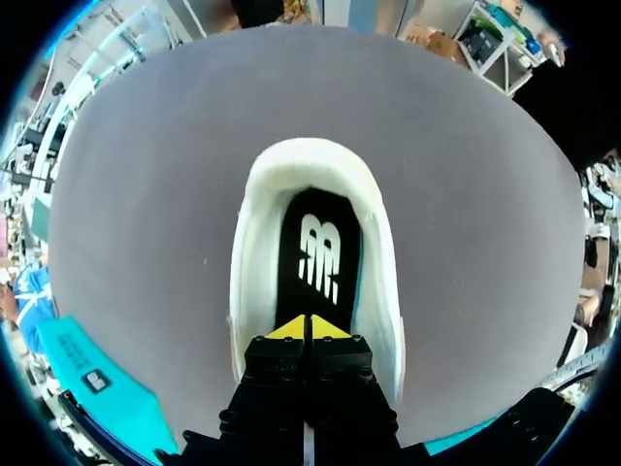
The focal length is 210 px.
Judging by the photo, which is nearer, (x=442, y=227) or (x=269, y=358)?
(x=269, y=358)

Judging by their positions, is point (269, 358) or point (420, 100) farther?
point (420, 100)

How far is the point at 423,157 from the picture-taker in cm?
17.8

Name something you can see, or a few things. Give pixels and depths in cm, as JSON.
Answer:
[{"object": "black insole", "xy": [316, 252], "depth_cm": 13.8}]

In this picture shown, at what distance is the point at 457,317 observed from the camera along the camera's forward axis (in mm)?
170

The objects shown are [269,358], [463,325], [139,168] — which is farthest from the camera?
[139,168]

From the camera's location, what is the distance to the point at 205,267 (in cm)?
18.6

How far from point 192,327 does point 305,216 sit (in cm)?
17.7

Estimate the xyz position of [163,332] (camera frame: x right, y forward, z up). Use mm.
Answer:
(-180, 187, -117)

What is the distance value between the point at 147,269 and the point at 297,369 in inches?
8.89

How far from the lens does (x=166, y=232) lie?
0.19m

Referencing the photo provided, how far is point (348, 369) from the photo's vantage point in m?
0.07

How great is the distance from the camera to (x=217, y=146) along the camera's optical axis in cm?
19.0

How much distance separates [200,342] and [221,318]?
0.05 meters

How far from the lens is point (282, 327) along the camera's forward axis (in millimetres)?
95

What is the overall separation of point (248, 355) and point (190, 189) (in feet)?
0.61

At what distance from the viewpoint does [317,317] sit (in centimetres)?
10.4

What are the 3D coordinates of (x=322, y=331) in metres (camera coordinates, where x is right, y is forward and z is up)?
(0.007, 0.092, -0.045)
